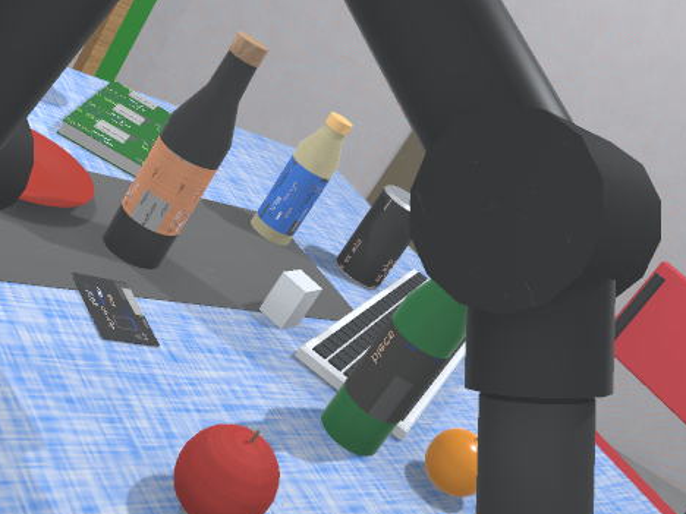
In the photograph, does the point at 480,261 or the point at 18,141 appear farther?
the point at 18,141

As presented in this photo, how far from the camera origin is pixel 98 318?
27.72 inches

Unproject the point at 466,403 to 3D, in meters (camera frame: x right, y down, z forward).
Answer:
(0.140, 0.166, 0.983)

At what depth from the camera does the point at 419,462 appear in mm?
808

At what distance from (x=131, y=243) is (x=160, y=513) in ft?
1.013

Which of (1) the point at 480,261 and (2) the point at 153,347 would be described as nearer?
(1) the point at 480,261

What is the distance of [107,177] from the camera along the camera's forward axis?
3.086ft

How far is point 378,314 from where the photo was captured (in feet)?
3.311

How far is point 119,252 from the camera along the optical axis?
0.806 meters

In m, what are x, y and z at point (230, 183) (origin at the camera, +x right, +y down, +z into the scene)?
(-0.146, -0.096, 1.145)

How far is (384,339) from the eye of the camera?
73.4cm

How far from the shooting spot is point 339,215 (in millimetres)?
1293

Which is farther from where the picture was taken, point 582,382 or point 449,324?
point 449,324

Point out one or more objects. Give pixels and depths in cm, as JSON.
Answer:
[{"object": "block", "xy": [290, 299], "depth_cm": 86.5}, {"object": "bottle", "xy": [301, 182], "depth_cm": 102.5}]

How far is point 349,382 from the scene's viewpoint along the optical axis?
75.4cm

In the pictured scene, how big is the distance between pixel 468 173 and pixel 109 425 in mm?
378

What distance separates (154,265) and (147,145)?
25.9 cm

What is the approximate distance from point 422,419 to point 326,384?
120 millimetres
